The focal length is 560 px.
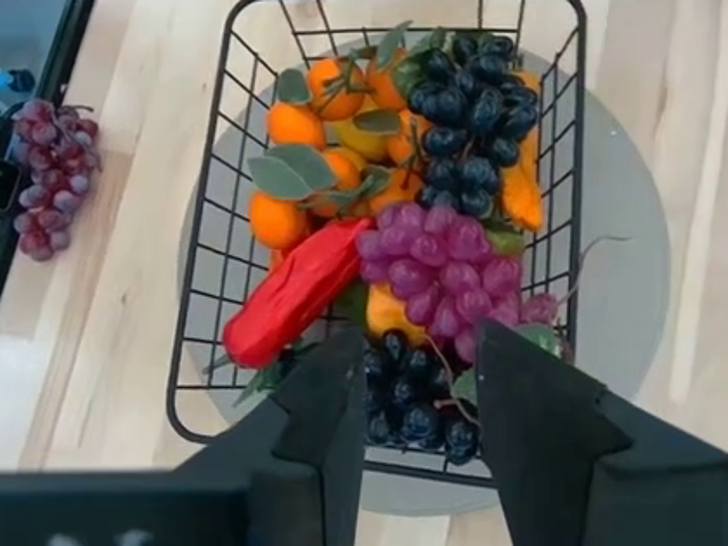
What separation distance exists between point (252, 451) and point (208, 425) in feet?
1.36

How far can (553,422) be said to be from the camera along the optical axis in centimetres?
7.1

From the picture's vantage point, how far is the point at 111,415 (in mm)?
463

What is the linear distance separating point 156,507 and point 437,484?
15.86 inches

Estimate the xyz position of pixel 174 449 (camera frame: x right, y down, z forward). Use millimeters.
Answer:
(-152, 141, 449)

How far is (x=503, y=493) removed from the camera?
9.0cm

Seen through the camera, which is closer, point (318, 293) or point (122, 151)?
point (318, 293)

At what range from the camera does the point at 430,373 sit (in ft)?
0.98

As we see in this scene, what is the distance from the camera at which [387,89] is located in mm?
380

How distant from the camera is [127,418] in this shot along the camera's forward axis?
0.46 m

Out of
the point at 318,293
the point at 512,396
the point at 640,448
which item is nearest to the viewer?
the point at 640,448

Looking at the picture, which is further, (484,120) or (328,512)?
(484,120)

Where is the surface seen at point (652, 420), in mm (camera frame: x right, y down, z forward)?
(35, 18, 68)

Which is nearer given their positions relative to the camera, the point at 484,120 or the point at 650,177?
the point at 484,120

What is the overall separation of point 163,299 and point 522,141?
31.4 centimetres

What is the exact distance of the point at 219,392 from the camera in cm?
44.8

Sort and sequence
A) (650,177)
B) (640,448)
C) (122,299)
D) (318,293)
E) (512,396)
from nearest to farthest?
(640,448), (512,396), (318,293), (650,177), (122,299)

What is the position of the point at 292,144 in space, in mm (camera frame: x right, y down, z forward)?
(-48, -86, 370)

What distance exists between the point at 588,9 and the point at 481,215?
0.786 ft

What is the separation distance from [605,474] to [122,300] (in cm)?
47.9

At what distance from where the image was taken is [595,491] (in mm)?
62

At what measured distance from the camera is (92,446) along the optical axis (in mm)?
462

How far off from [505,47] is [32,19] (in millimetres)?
1641
